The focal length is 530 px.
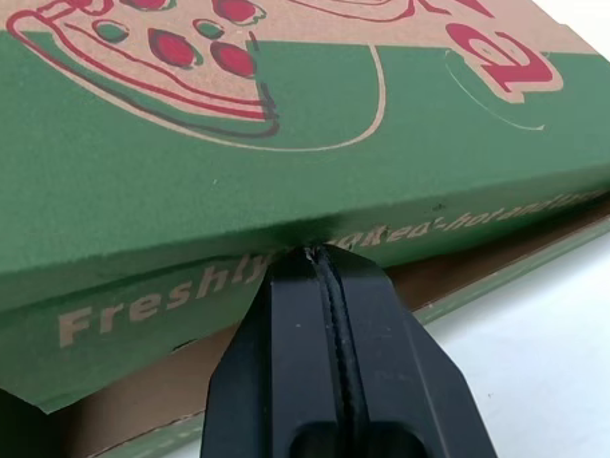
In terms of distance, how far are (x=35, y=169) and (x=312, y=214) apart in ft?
0.133

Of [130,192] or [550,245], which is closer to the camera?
[130,192]

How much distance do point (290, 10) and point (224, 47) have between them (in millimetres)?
29

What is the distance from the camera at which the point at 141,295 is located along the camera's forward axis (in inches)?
3.08

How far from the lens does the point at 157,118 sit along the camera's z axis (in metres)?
0.082

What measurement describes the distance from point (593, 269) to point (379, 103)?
0.417 ft

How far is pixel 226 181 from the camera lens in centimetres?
8.0

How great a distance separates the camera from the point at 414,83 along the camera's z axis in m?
0.124

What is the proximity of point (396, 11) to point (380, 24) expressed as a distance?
1.3 centimetres

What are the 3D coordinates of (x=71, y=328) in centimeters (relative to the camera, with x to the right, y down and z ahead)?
(-3.5, 1.5, 7.7)

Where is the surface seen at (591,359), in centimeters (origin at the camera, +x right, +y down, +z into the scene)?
(9.4, 4.3, 17.8)

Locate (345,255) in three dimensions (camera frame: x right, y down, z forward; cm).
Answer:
(0.7, 0.4, 9.2)

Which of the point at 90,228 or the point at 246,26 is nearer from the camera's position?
the point at 90,228

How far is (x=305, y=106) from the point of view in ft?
0.329

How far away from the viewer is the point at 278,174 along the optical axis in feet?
0.282

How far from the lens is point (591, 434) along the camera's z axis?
0.167m

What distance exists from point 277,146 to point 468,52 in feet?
0.276

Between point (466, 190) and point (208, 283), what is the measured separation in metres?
0.055

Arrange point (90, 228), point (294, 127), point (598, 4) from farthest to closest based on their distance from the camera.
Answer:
point (598, 4) > point (294, 127) > point (90, 228)

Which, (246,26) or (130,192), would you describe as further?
(246,26)

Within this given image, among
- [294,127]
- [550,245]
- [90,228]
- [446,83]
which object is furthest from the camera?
[550,245]

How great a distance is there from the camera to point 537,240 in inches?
6.78

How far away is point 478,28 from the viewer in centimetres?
16.0
